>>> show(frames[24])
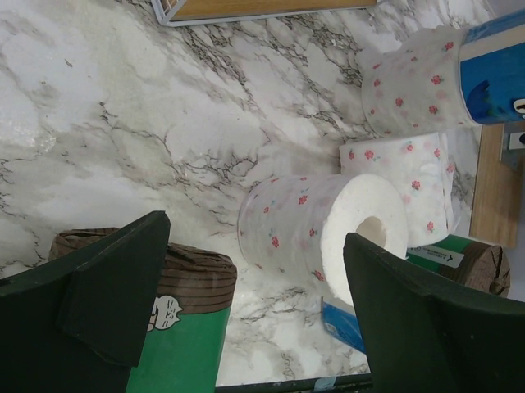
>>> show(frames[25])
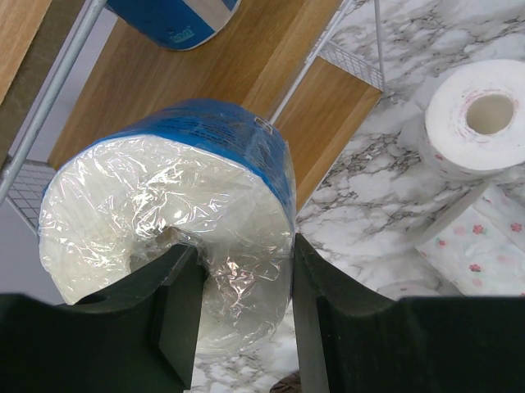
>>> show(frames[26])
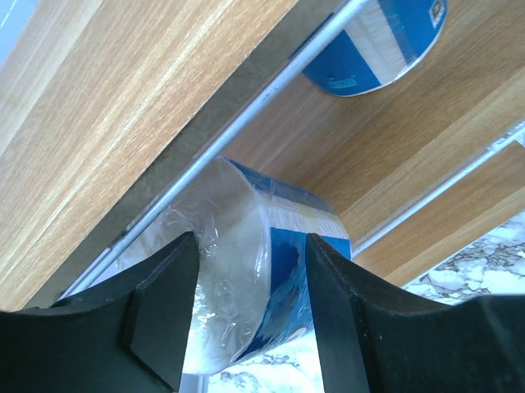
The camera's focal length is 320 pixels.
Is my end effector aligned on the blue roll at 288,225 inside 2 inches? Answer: yes
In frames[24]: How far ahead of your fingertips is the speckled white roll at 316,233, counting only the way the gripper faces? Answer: That'd be 1.9 inches.
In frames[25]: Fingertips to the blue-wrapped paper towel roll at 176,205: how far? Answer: 1.7 inches, roughly.
